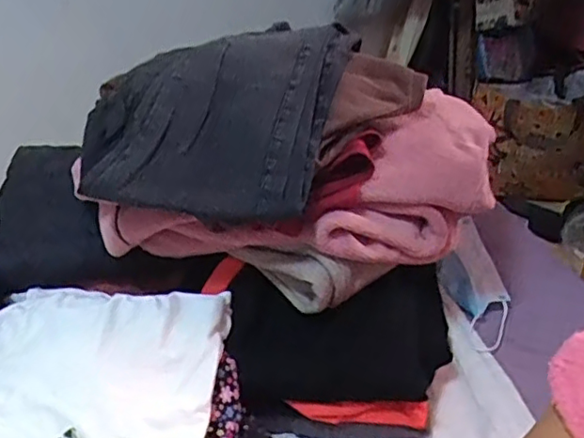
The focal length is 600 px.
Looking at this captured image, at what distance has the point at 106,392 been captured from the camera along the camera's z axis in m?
0.592

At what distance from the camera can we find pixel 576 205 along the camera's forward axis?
1.600 meters

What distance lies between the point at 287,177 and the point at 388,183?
0.125 m

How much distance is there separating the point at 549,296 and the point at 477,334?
122 millimetres

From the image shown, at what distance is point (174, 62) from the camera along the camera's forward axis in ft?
2.415

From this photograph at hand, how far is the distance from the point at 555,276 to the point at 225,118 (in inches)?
20.33

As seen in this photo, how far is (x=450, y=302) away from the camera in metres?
0.811

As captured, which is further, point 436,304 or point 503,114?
point 503,114

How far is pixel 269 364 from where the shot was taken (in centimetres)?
70.6

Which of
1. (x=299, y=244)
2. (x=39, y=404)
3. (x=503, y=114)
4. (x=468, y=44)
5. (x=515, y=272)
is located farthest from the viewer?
(x=468, y=44)

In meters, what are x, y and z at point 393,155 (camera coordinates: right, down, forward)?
(0.117, -0.073, 0.688)

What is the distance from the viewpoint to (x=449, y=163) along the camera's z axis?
0.684 meters

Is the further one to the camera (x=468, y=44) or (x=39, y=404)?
(x=468, y=44)

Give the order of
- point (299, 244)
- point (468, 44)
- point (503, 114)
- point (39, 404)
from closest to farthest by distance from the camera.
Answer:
point (39, 404), point (299, 244), point (503, 114), point (468, 44)

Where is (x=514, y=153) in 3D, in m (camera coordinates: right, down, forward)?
(0.570, -0.167, 1.534)

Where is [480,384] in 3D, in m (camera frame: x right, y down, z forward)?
(0.222, 0.196, 0.707)

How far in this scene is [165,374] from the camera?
61.5 centimetres

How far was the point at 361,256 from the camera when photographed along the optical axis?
663 millimetres

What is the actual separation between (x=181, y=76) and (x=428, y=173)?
1.031ft

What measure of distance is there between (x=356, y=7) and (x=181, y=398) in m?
1.503

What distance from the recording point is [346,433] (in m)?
0.682

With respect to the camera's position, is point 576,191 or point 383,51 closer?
point 576,191

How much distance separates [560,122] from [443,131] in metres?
0.865
